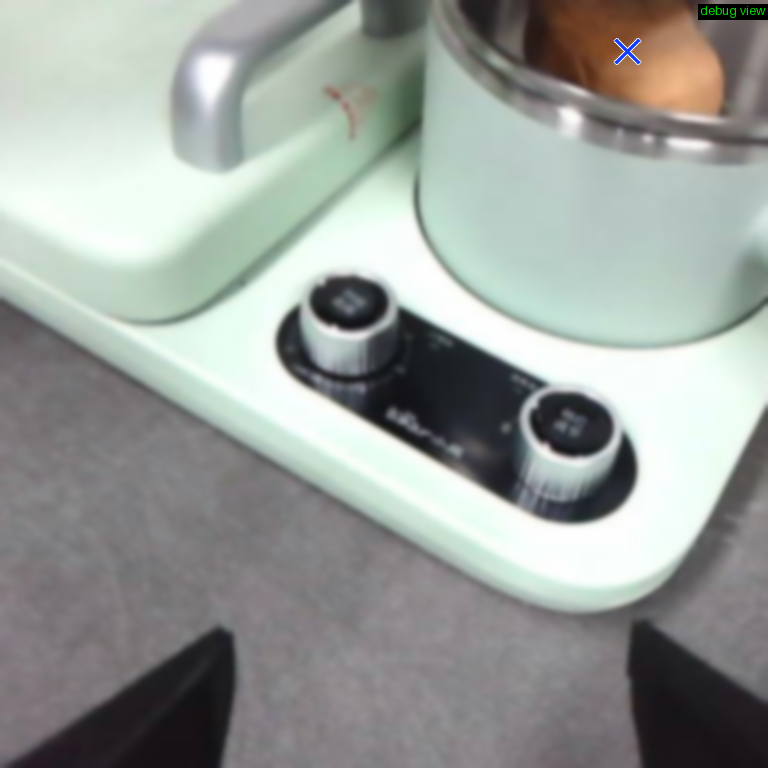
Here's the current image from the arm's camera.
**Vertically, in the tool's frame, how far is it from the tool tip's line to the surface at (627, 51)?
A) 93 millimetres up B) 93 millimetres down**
A

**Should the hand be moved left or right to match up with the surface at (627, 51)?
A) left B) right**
B

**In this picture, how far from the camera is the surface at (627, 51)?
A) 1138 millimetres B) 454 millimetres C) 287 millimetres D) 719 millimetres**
C

